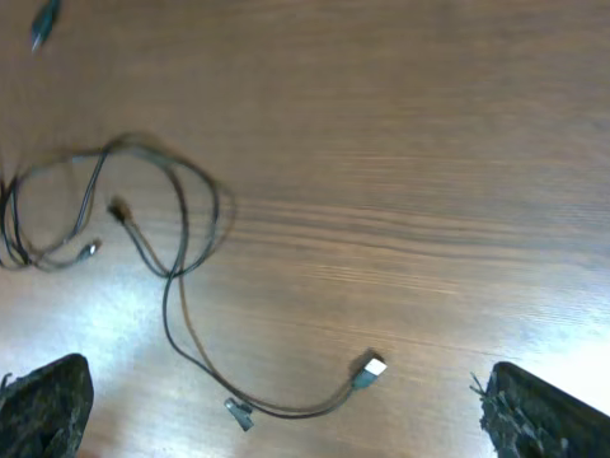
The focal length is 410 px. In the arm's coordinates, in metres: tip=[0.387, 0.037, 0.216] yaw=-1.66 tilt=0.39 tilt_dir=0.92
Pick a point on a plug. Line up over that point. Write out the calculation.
Plug: at (374, 369)
Spot straight below the gripper: (395, 213)
Offset right in the picture: about -0.009 m
Offset up in the picture: about -0.129 m
Picture right, in the arm's axes = (cos(yaw), sin(yaw)) = (cos(-1.66), sin(-1.66)) = (-0.089, -0.996)
Picture up, in the arm's axes = (-sin(yaw), cos(yaw)) = (0.996, -0.089)
Move = offset right * picture right + offset up * picture up = -0.009 * (-0.089, -0.996) + (-0.129) * (0.996, -0.089) = (-0.128, 0.020) m
Target = tip + move = (0.387, 0.037) + (-0.128, 0.020) = (0.259, 0.057) m
Distance to move = sqrt((-0.128)^2 + 0.020^2) = 0.130 m
Lined up before moving (within 0.02 m)? 0.130 >= 0.02, so no
